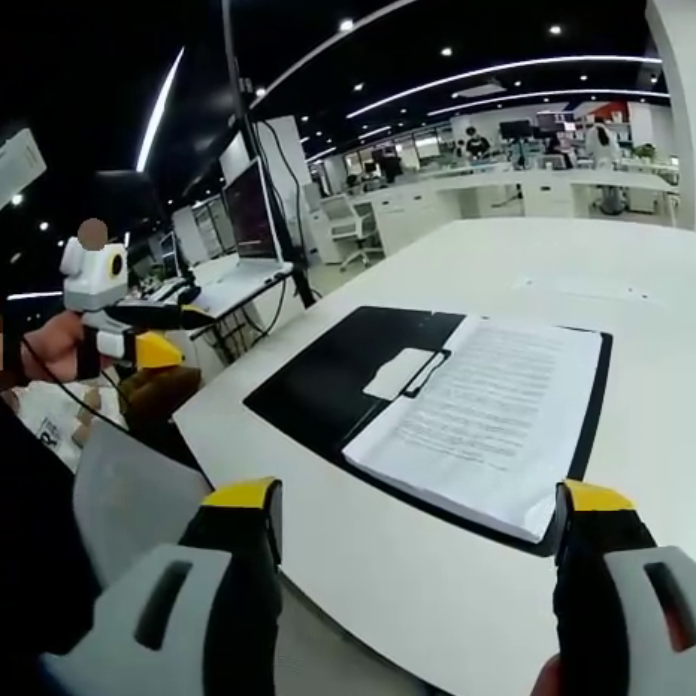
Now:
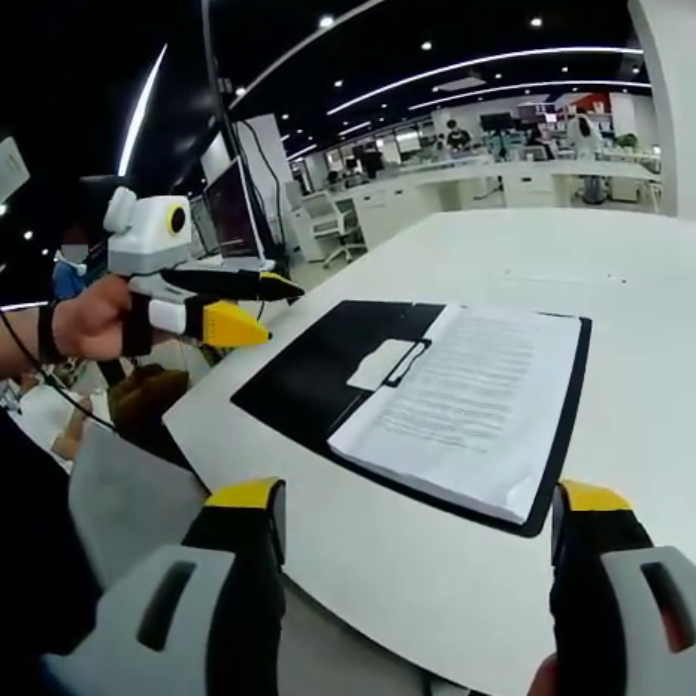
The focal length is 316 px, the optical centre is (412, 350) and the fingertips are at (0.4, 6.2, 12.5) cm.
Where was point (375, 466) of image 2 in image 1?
[390, 479]
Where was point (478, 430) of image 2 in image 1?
[497, 446]
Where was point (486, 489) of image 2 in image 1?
[503, 507]
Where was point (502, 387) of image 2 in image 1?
[522, 402]
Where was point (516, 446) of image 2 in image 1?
[536, 464]
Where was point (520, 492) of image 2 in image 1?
[538, 511]
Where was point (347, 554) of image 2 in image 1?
[356, 566]
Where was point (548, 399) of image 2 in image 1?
[569, 416]
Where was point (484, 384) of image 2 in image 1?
[504, 399]
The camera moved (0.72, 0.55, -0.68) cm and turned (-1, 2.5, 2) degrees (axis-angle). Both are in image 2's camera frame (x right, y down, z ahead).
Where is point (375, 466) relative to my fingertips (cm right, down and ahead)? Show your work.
In image 1: (390, 479)
Lens distortion: small
With the camera's turn undone = (390, 479) rotated by (1, -2.5, -2) degrees = (381, 474)
Disparity in y = 474 - 466 = 8 px, too small to triangulate
Depth by eye ≈ 29.0 cm
Right of the camera ≈ -3.5 cm
Down from the camera ≈ 11.3 cm
From the fingertips = (right, down, depth) - fingertips = (-3.5, 11.3, 29.0) - (0.4, 6.2, 12.5) = (-3.9, 5.1, 16.5) cm
Between the fingers? no
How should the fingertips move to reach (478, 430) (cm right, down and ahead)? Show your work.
In image 1: (497, 446)
Lens distortion: small
With the camera's turn undone = (497, 446) rotated by (1, -2.5, -2) degrees = (485, 436)
Disparity in x = 485 - 478 = 7 px, too small to triangulate
Depth by eye ≈ 29.2 cm
Right of the camera ≈ 6.4 cm
Down from the camera ≈ 7.7 cm
From the fingertips = (right, down, depth) - fingertips = (6.4, 7.7, 29.2) - (0.4, 6.2, 12.5) = (6.0, 1.5, 16.7) cm
Between the fingers? no
